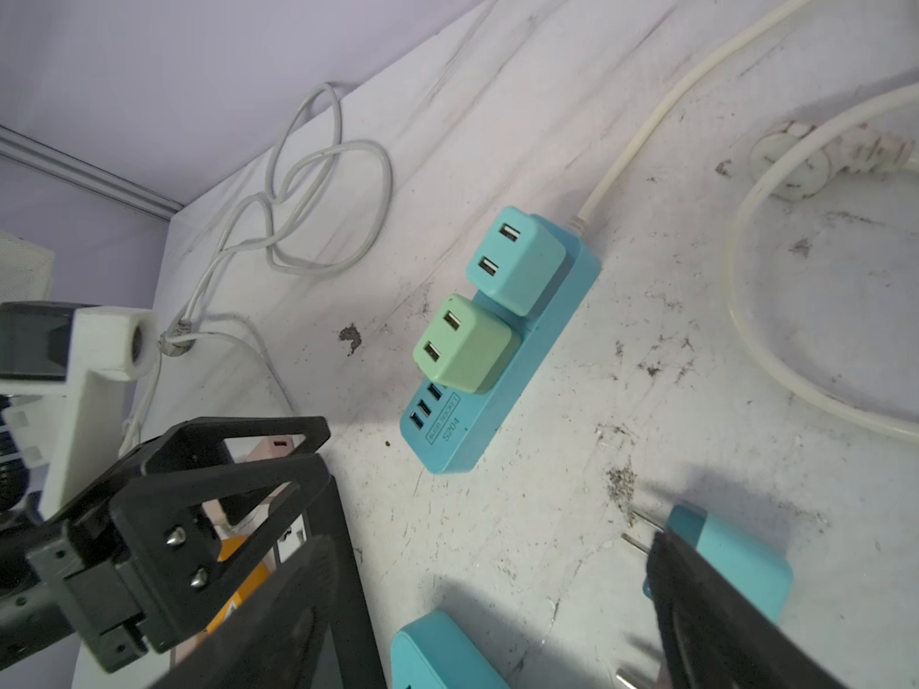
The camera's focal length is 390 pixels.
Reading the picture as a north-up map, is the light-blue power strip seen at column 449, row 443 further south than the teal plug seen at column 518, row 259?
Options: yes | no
yes

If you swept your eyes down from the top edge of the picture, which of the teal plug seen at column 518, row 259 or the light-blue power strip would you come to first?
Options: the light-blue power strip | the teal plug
the teal plug

